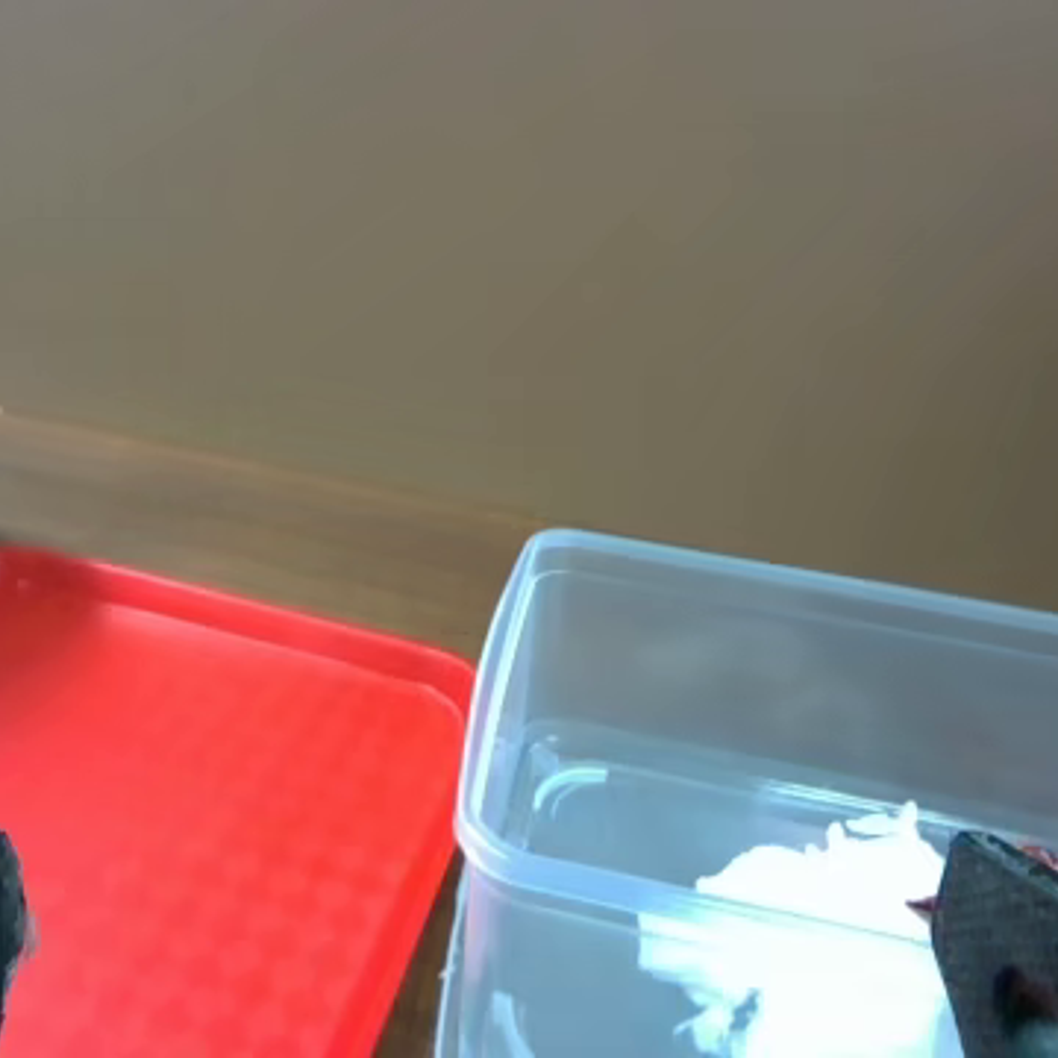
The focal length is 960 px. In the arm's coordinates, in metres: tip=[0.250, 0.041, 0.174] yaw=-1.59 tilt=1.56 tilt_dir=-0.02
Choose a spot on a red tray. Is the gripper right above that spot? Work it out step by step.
Red tray: at (198, 739)
Going straight down, the gripper lands: below the image
Offset right in the image ≈ -0.095 m
Offset up in the image ≈ 0.244 m
Image right, in the arm's axes = (cos(yaw), sin(yaw)) = (cos(-1.59), sin(-1.59)) = (-0.019, -1.000)
Image up, in the arm's axes = (-sin(yaw), cos(yaw)) = (1.000, -0.019)
Move = offset right * image right + offset up * image up = -0.095 * (-0.019, -1.000) + 0.244 * (1.000, -0.019) = (0.246, 0.090) m
New position = tip + move = (0.250, 0.041) + (0.246, 0.090) = (0.496, 0.131) m
Length of the move = sqrt(0.246^2 + 0.090^2) = 0.262 m
Lined up (within 0.02 m)? 0.262 >= 0.02, so no
